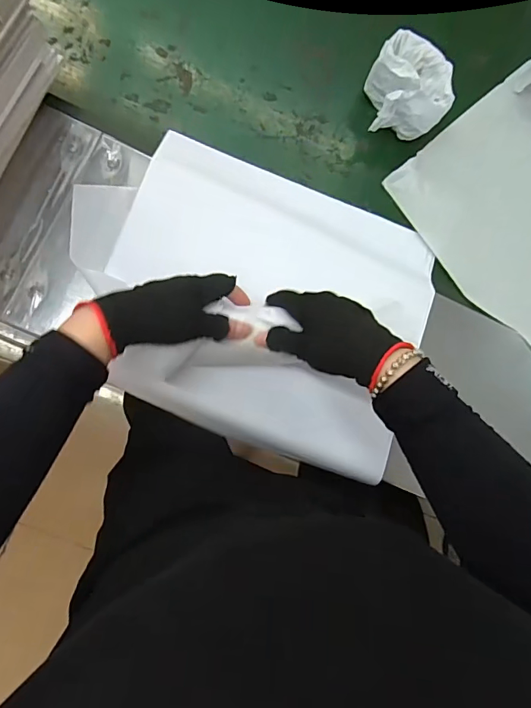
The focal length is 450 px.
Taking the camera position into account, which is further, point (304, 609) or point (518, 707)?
point (304, 609)

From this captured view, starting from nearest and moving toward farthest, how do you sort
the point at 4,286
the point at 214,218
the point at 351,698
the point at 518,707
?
1. the point at 518,707
2. the point at 351,698
3. the point at 4,286
4. the point at 214,218

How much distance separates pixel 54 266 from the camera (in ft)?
1.54

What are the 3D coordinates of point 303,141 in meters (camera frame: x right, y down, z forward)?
(0.048, -0.269, 0.564)

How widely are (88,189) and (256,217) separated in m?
0.19

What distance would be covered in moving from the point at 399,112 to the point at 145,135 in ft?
1.01

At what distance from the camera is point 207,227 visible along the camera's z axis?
0.53 m

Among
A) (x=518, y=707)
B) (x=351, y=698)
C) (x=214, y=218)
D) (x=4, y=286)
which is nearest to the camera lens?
(x=518, y=707)

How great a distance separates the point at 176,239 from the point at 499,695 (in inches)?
20.55

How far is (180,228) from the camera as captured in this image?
519 mm

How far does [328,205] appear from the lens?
0.56 m

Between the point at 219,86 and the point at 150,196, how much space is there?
18.2cm

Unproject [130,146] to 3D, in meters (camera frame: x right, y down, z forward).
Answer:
(-0.150, -0.232, 0.499)

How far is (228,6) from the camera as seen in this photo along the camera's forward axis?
565 millimetres

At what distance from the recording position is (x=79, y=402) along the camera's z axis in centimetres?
34.7

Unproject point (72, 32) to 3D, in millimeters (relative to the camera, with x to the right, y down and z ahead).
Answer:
(-232, -385, 535)

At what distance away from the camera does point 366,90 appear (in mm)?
581

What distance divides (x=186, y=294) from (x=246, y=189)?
20.6 cm

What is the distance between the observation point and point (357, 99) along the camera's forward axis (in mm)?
588

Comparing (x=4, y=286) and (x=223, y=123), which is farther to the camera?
(x=223, y=123)

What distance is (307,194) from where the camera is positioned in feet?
1.84

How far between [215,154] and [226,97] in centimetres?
7.8

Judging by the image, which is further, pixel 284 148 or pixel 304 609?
pixel 284 148
